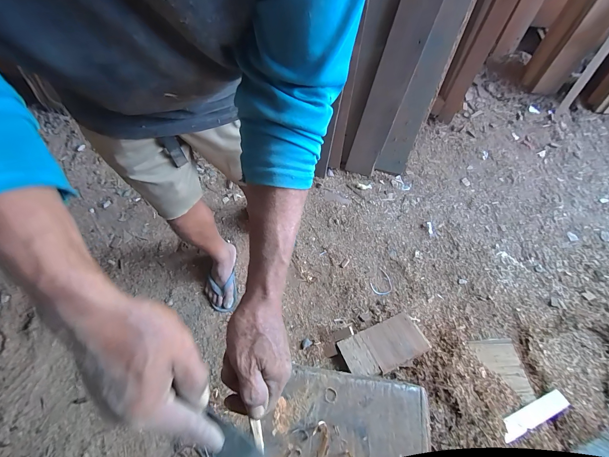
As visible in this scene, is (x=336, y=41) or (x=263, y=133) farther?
(x=263, y=133)

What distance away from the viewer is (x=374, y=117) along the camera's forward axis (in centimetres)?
113.7

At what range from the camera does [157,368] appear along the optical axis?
209 mm

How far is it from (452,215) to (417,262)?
28.8 centimetres

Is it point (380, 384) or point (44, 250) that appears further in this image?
point (380, 384)

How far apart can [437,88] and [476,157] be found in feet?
1.507

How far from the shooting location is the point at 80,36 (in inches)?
8.37

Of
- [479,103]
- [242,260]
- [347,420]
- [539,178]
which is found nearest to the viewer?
[347,420]

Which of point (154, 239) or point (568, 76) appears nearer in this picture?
point (154, 239)

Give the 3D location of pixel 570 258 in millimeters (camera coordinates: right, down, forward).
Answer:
(1087, 123, 1127)

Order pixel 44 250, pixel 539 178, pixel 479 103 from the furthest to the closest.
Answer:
pixel 479 103, pixel 539 178, pixel 44 250

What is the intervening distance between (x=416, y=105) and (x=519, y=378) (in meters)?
1.017

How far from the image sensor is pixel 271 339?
0.289m

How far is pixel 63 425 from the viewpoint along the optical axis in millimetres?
830

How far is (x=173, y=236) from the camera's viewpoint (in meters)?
1.103

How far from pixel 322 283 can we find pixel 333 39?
901 mm

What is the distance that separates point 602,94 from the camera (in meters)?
1.461

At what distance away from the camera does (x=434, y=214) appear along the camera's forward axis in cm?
118.9

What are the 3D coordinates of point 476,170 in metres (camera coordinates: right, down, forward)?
(0.808, -0.273, 1.285)

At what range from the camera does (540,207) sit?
1.219 m

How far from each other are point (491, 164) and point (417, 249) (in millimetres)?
598

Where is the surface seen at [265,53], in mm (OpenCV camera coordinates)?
(-35, -157, 243)

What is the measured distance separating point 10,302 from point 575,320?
6.686ft
